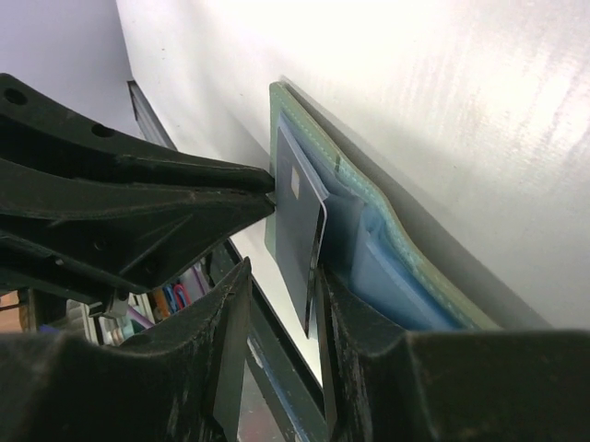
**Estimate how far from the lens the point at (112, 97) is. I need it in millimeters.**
about 606mm

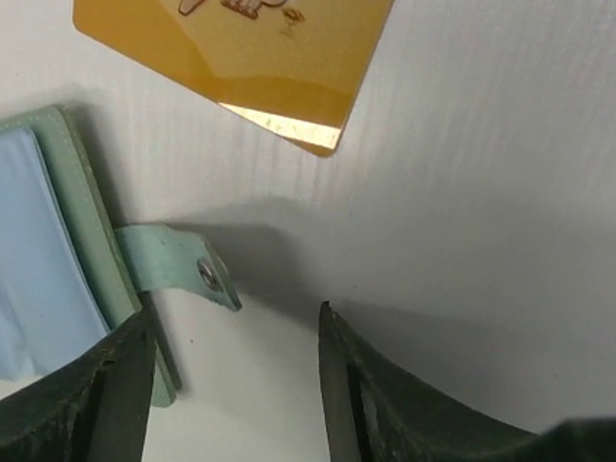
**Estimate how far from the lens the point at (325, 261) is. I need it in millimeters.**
about 146mm

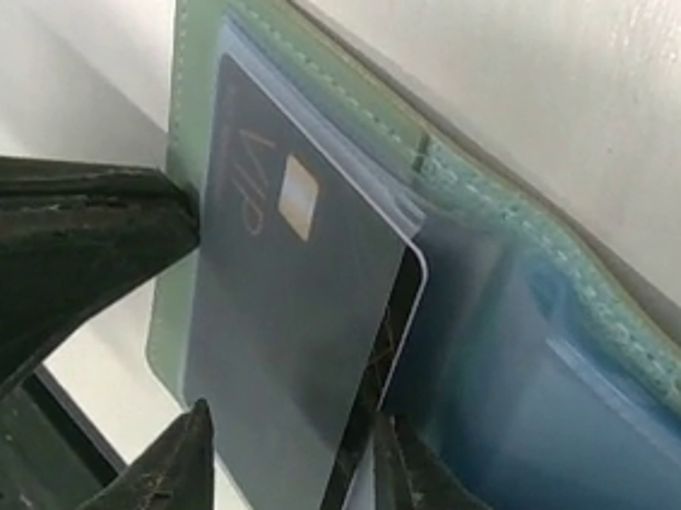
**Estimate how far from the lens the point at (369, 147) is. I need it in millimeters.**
about 134mm

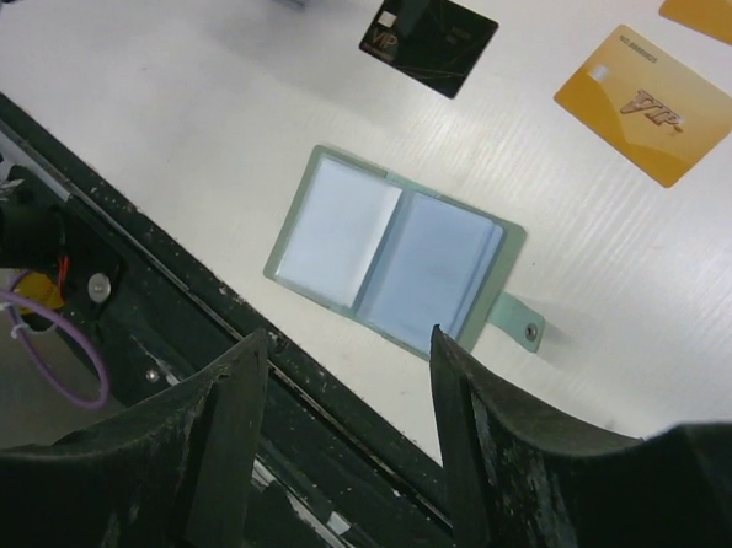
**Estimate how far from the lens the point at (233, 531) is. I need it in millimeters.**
about 109mm

